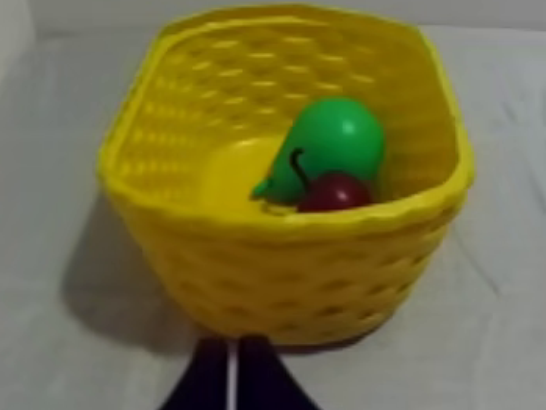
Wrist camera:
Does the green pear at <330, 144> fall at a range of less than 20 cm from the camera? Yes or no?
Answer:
No
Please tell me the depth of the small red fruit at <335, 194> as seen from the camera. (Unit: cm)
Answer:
37.1 cm
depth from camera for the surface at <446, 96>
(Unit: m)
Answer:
0.335 m
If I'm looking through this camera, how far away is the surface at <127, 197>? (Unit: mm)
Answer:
279 mm
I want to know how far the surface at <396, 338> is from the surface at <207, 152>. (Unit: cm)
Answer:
20.4 cm
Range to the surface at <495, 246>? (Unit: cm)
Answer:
38.7 cm
